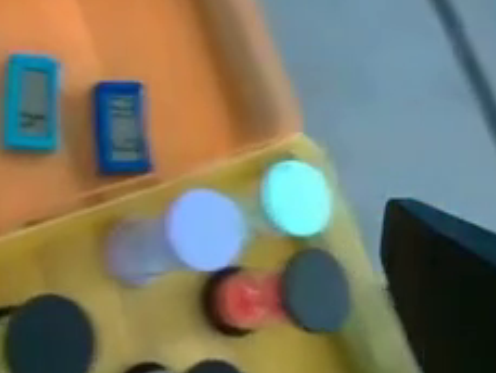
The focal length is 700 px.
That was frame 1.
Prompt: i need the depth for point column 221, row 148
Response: 1.7 feet

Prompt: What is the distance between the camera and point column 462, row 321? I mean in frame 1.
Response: 0.3 feet

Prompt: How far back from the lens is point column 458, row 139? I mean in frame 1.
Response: 6.2 feet

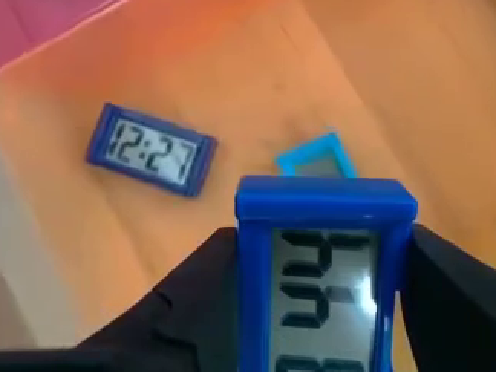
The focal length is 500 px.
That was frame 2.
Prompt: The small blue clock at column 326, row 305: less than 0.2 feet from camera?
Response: no

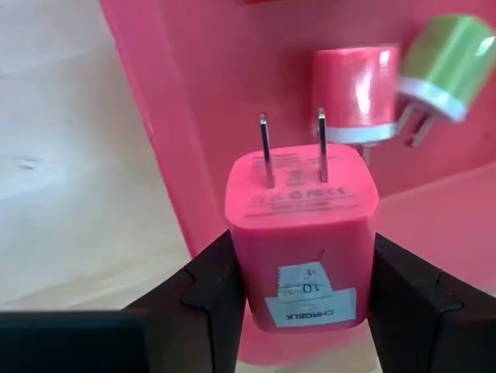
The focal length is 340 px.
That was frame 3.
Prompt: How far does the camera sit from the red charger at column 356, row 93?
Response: 0.4 feet

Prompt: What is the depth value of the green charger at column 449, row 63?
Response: 0.4 feet

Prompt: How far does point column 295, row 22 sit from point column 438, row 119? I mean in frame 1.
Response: 1.5 feet

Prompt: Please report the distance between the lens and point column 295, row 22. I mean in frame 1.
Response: 5.6 feet

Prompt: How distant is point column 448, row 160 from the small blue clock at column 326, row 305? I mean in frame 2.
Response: 0.6 feet

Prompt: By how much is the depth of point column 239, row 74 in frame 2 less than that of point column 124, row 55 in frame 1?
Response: 0.7 feet

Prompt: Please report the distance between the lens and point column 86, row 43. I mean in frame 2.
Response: 0.8 feet

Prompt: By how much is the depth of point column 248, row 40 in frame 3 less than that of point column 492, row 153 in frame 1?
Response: 5.9 feet

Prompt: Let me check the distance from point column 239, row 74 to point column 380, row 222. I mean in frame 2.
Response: 0.6 feet

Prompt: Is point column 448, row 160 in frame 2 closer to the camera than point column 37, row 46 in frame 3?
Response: no

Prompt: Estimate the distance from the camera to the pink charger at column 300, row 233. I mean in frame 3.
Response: 0.2 feet

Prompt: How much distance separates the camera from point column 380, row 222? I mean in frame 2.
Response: 0.3 feet

